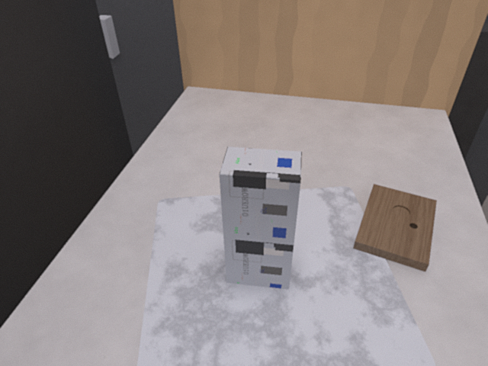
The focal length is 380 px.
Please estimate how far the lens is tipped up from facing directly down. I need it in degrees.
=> 50
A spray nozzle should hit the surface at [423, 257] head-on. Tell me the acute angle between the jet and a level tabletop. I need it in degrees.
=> 90
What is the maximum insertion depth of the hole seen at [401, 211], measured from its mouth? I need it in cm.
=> 0.3
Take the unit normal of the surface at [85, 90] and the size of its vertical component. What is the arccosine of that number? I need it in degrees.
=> 90
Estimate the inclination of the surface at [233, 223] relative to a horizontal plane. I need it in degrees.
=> 90
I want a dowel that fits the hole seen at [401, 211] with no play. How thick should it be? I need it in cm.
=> 2.6
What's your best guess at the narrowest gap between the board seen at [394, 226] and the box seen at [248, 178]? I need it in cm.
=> 9.4
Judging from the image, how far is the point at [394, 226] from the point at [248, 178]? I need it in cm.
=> 28.7
